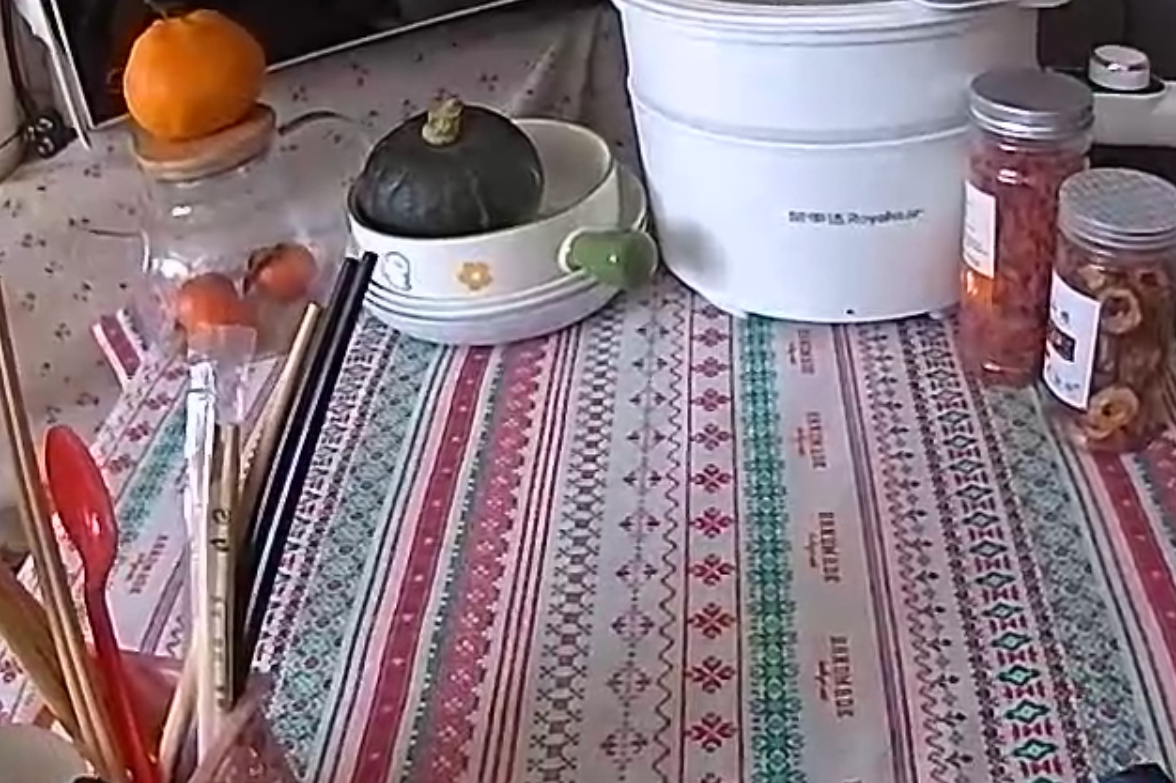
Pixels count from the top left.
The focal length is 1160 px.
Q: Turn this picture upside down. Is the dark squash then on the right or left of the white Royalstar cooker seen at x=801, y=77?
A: Right.
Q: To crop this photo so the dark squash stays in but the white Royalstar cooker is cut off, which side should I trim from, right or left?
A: Right.
